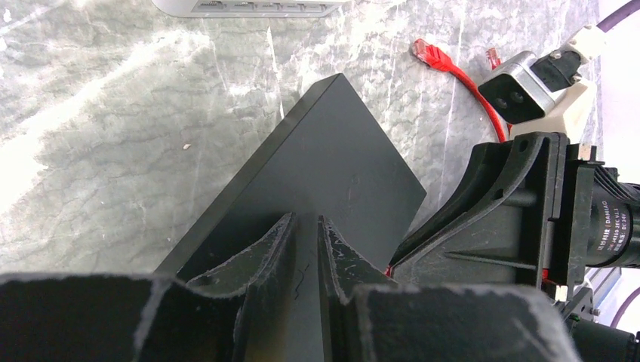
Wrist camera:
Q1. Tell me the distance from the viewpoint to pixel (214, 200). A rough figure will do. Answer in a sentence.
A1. I'd say 0.16 m.

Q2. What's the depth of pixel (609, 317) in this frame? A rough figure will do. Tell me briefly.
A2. Approximately 0.56 m.

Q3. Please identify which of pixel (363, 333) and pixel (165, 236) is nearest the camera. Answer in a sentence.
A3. That would be pixel (363, 333).

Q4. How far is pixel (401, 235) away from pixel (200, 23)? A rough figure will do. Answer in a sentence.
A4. They're about 0.16 m apart.

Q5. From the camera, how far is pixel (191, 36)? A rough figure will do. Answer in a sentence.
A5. It's roughly 0.15 m from the lens.

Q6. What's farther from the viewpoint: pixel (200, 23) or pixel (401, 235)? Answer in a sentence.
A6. Pixel (401, 235) is the more distant one.

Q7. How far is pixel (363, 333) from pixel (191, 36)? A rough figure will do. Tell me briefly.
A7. ~0.16 m

